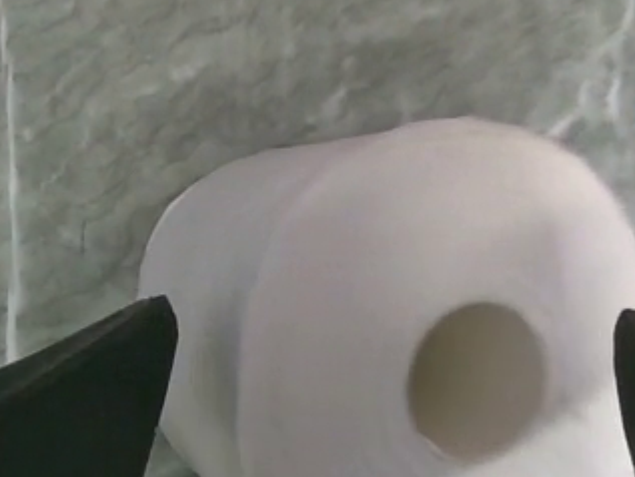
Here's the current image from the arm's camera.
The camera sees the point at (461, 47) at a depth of 0.274 m.
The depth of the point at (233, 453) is 0.147 m.
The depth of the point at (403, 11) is 0.264 m.
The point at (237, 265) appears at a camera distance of 0.155 m.
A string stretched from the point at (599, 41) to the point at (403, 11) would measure 0.088 m.
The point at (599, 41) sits 0.297 m from the camera.
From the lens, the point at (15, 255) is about 0.224 m away.
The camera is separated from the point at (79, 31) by 0.227 m.
